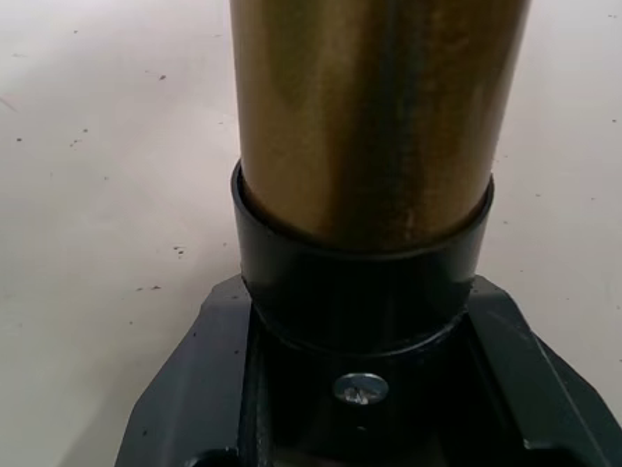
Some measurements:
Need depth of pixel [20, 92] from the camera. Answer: Around 15.2 centimetres.
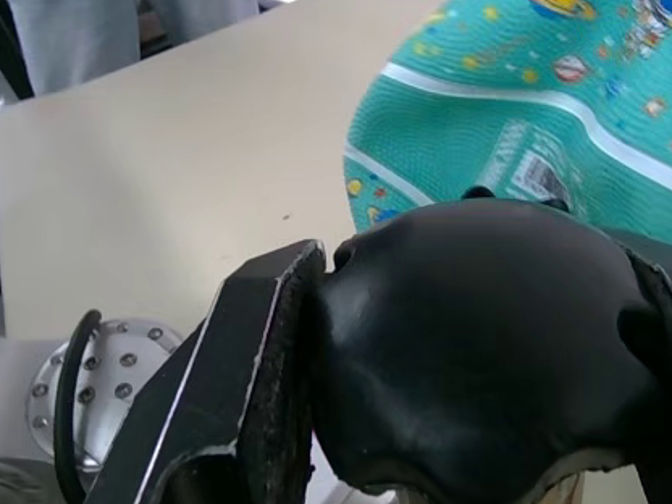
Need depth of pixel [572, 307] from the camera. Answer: Around 6.5 centimetres.
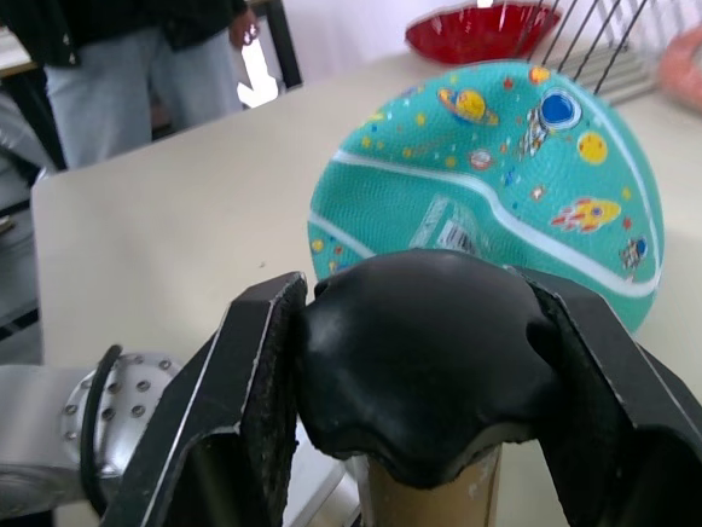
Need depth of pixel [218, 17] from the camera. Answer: Around 93.0 centimetres.
